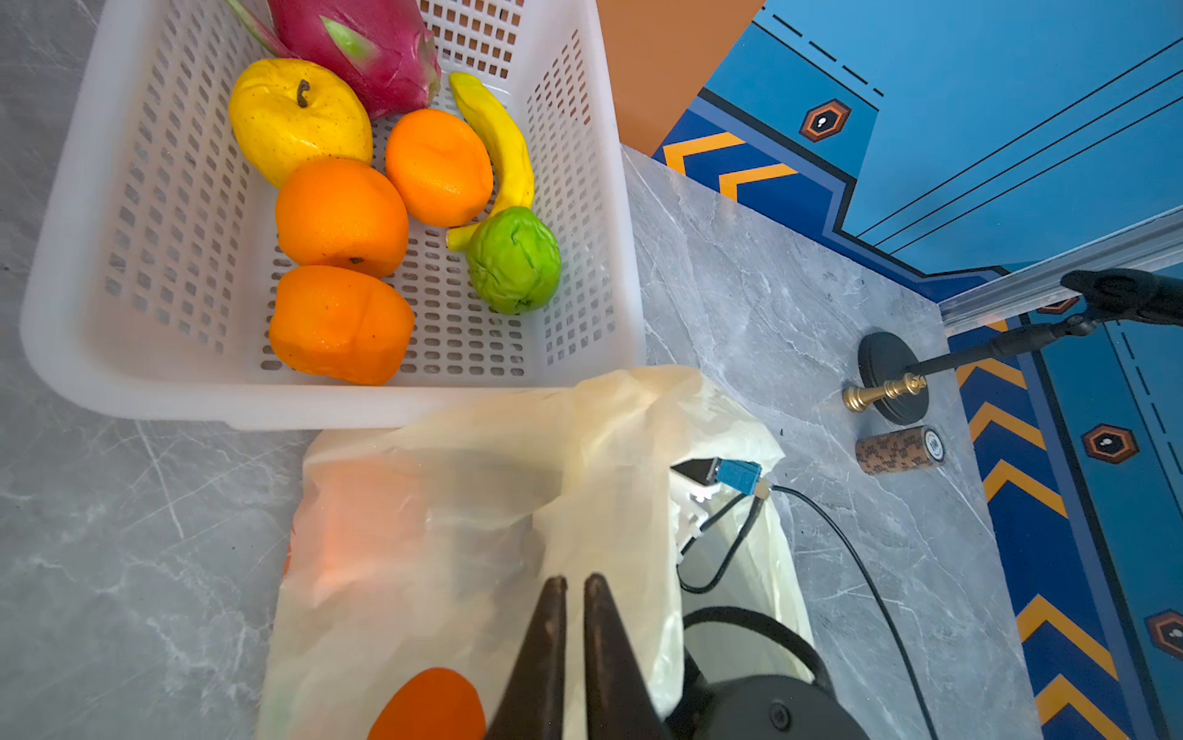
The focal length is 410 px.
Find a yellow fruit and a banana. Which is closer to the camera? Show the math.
Yellow fruit: pixel (297, 119), depth ≈ 24.1 cm
Banana: pixel (499, 140), depth ≈ 34.3 cm
Depths: 24.1 < 34.3
Closer: yellow fruit
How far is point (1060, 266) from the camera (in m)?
0.58
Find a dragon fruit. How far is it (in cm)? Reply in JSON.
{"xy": [371, 52], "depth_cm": 27.1}
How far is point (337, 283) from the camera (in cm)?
22.6
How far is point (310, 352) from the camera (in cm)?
21.4
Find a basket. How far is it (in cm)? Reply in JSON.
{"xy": [321, 404], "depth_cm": 17.7}
